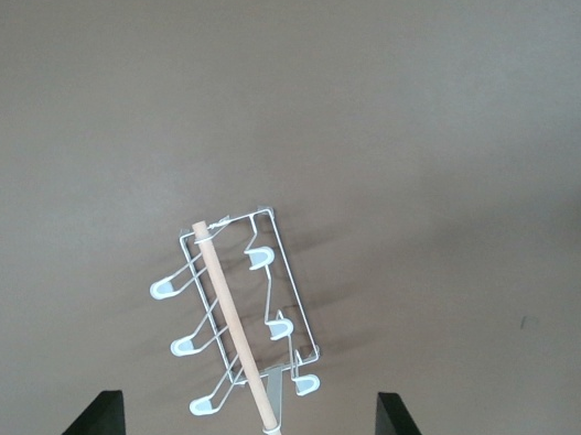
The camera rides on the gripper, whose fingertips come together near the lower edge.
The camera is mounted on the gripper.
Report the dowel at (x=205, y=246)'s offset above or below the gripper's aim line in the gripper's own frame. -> 50 millimetres up
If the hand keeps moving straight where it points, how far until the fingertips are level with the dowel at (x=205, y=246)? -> 262 millimetres
